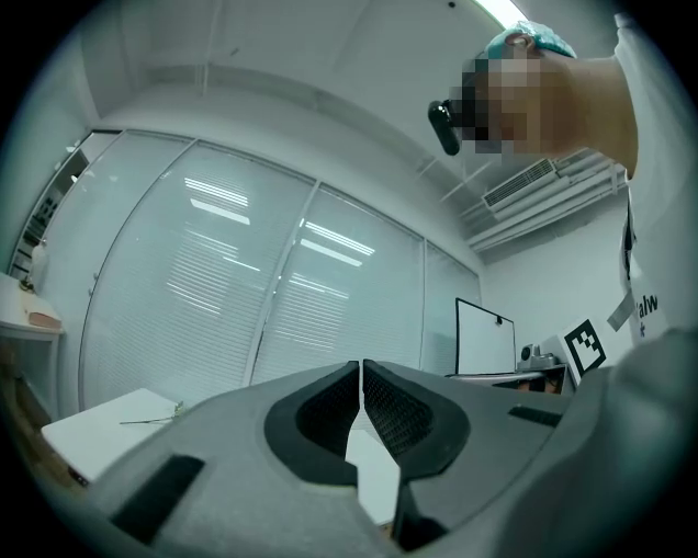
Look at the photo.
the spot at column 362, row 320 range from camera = 100.1 cm.
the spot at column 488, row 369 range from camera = 98.9 cm.
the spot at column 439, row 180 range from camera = 189.6 cm.
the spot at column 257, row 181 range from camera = 95.1 cm.
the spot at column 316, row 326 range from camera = 87.9 cm.
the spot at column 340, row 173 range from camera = 126.1 cm.
